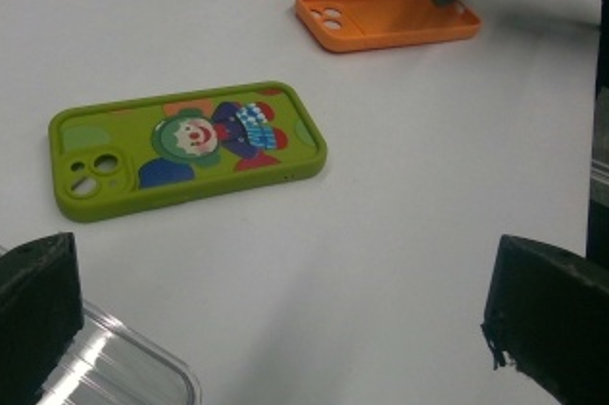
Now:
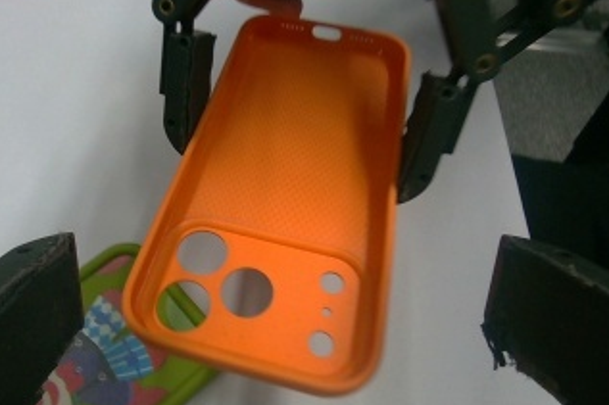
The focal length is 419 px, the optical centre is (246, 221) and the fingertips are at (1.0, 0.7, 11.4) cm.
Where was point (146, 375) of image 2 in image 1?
[270, 149]
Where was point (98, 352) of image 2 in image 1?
[243, 127]
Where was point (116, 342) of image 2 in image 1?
[256, 127]
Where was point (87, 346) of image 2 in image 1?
[236, 122]
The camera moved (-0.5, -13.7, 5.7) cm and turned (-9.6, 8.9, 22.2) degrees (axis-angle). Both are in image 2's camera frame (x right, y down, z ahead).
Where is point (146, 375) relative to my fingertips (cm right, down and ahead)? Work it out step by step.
In image 1: (270, 149)
Lens distortion: small
Corrected for the turn = (270, 149) rotated by (9.6, -8.9, -22.2) degrees = (161, 83)
Shift in y = 83 − 375 = -292 px
Pixels from centre = 83 − 221 = -138 px
Depth = (focal length × move down − pixels from centre × move ahead) / shift = (419 × (-13.7) − (-138) × 5.7) / (-292) = (-5740.3 − (-786.6)) / (-292) = -4953.7 / (-292) = 17.0 cm
Right of the camera = (x − centre x) × depth / focal length = (146 − 246) × 17.0 / 419 = -4.1 cm
Down from the camera = (y − centre y) × depth / focal length = (375 − 221) × 17.0 / 419 = 6.2 cm
Offset = (right, down, depth) − fingertips = (-4.1, 6.2, 17.0) − (1.0, 0.7, 11.4) = (-5.1, 5.5, 5.6) cm
Would the fingertips close on that exact spot? no
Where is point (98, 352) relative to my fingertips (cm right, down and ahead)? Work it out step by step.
In image 1: (243, 127)
Lens distortion: small
Corrected for the turn = (243, 127) rotated by (9.6, -8.9, -22.2) degrees = (125, 70)
Shift in y = 70 − 352 = -282 px
Pixels from centre = 70 − 221 = -151 px
Depth = (focal length × move down − pixels from centre × move ahead) / shift = (419 × (-13.7) − (-151) × 5.7) / (-282) = (-5740.3 − (-860.7)) / (-282) = -4879.6 / (-282) = 17.3 cm
Right of the camera = (x − centre x) × depth / focal length = (98 − 246) × 17.3 / 419 = -6.1 cm
Down from the camera = (y − centre y) × depth / focal length = (352 − 221) × 17.3 / 419 = 5.4 cm
Offset = (right, down, depth) − fingertips = (-6.1, 5.4, 17.3) − (1.0, 0.7, 11.4) = (-7.1, 4.7, 5.9) cm
Would the fingertips close on that exact spot? no
